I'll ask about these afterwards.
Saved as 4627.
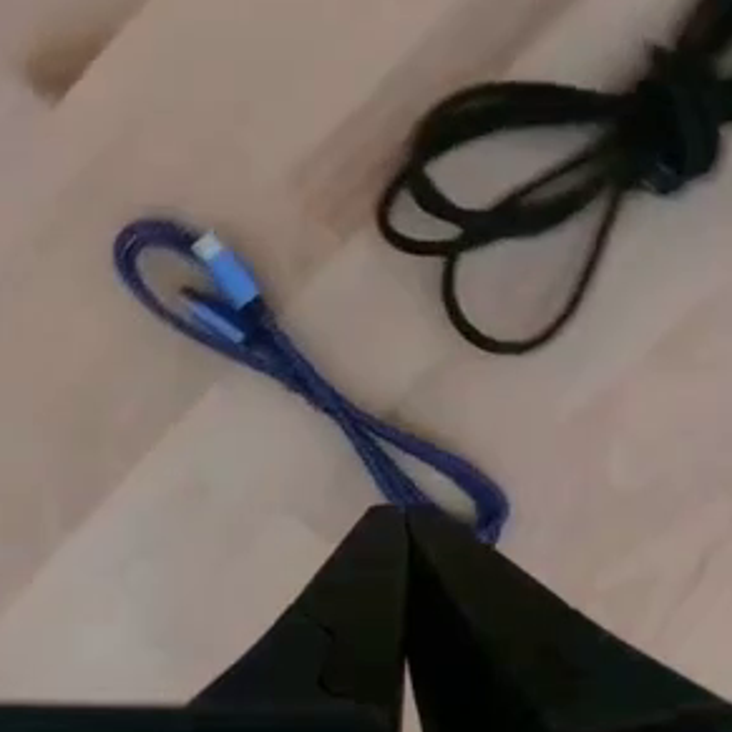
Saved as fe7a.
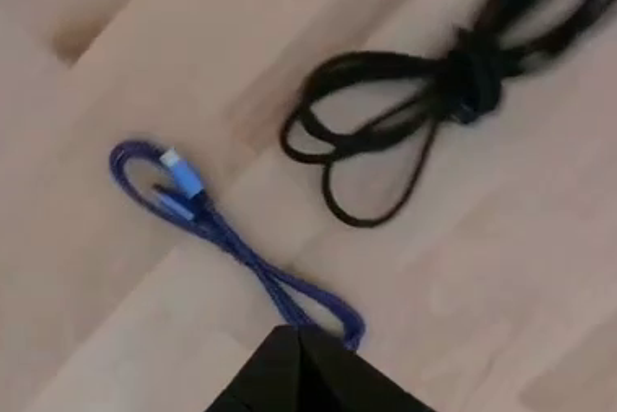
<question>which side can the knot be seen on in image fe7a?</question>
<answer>right</answer>
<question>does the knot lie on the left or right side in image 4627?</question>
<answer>right</answer>
